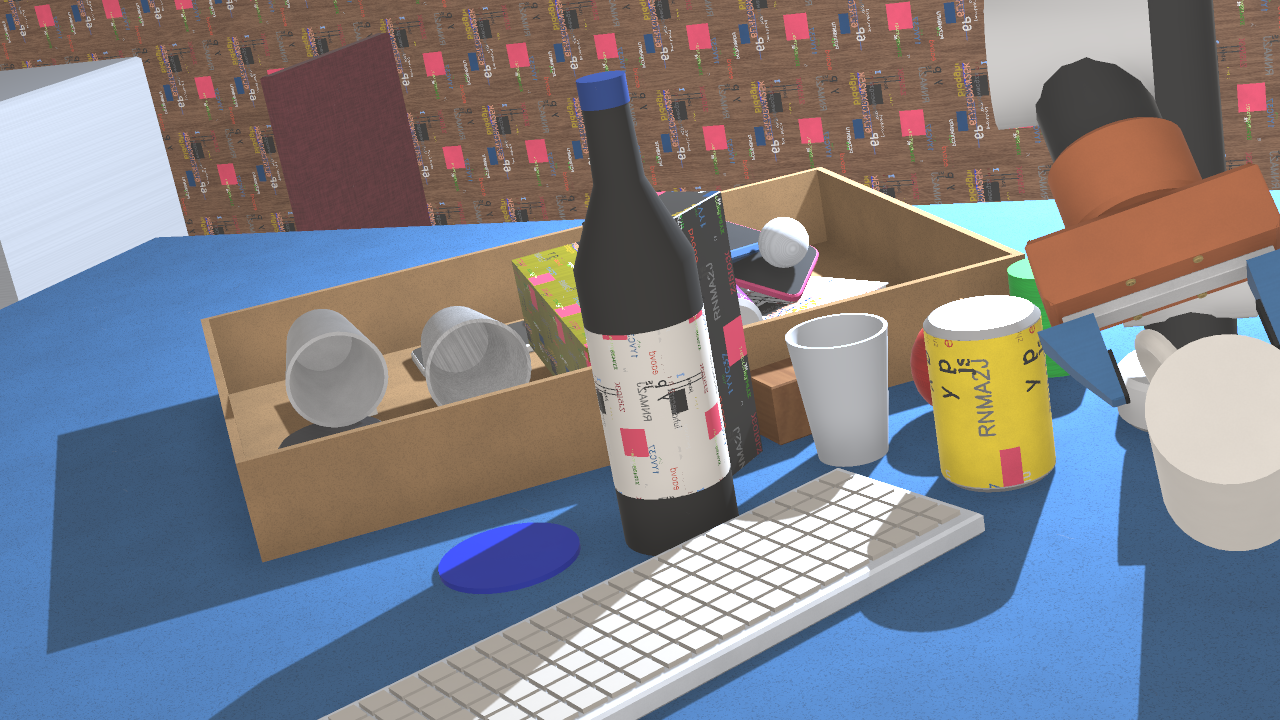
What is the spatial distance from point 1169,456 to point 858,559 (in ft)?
0.85

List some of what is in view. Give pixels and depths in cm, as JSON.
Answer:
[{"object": "cup", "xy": [844, 385], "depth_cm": 116.5}]

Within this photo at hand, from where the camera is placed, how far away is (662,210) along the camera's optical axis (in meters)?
1.06

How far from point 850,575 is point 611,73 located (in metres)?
0.33

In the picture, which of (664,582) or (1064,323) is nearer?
(1064,323)

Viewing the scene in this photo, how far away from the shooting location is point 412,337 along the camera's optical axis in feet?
5.28

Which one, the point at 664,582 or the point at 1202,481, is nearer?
the point at 1202,481

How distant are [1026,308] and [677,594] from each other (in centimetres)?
29.0

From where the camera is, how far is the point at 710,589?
101.9 cm

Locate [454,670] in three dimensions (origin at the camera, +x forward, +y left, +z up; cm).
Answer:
(97.9, 10.4, -17.4)

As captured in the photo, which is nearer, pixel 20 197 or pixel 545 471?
pixel 545 471

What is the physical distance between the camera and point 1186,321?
3.718 ft

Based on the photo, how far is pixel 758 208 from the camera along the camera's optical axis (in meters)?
1.68

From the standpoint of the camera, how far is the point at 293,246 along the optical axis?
208.4 centimetres

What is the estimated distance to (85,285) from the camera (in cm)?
208.0

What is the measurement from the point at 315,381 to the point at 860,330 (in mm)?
444

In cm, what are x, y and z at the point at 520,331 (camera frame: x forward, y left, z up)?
(157.3, 10.7, 2.6)

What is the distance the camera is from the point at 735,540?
42.31 inches
